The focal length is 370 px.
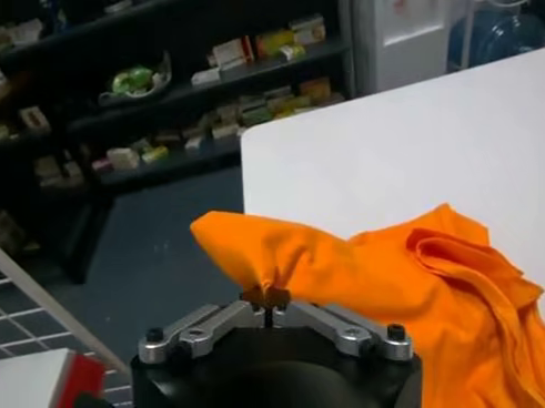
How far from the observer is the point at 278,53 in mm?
1687

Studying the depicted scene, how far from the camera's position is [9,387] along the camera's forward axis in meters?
0.358

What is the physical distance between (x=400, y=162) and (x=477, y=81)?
207 millimetres

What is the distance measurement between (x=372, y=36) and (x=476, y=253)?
57.61 inches

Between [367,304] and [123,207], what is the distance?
6.184 feet

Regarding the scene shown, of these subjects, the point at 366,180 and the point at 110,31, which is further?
the point at 110,31

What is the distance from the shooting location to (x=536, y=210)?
1.217 feet

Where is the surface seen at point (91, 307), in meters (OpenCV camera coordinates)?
(-0.766, 0.439, 1.482)

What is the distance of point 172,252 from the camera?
1.610m

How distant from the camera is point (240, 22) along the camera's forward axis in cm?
169.9

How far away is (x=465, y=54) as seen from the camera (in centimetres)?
165.1

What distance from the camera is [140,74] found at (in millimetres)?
1576

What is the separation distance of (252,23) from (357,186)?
151.2 cm

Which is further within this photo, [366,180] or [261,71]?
[261,71]

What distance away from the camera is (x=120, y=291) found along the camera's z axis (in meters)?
1.512

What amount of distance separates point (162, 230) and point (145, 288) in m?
0.329

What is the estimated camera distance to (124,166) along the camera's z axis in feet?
6.232

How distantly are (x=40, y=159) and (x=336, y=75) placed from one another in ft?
5.480

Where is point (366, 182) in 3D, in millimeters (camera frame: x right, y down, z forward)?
(113, -26, 454)

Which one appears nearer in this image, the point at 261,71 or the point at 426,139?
the point at 426,139

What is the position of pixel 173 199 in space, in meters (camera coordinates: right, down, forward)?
(-0.518, -0.026, 1.884)

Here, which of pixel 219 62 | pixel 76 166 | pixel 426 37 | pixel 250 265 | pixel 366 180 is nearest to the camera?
pixel 250 265

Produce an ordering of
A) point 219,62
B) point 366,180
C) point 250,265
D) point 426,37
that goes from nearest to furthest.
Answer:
point 250,265, point 366,180, point 426,37, point 219,62
